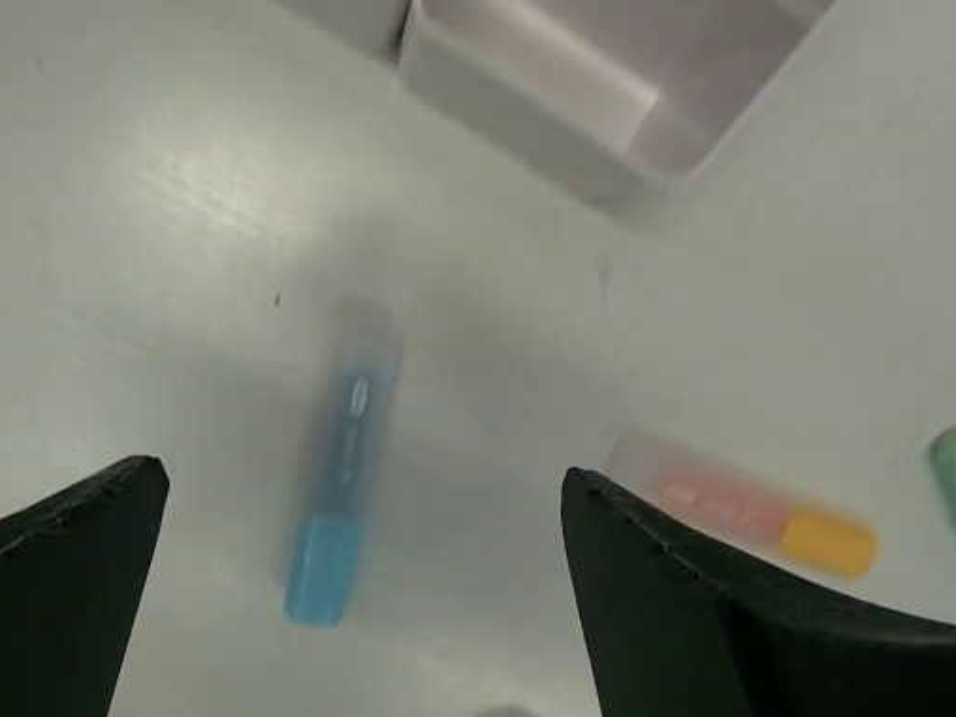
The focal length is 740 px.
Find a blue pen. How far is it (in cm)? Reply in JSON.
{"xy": [360, 386], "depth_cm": 27.5}
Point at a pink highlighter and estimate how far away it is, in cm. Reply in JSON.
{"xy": [691, 486], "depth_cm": 29.5}
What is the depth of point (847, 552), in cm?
29.5
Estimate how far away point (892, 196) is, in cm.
28.6
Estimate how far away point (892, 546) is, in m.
0.313
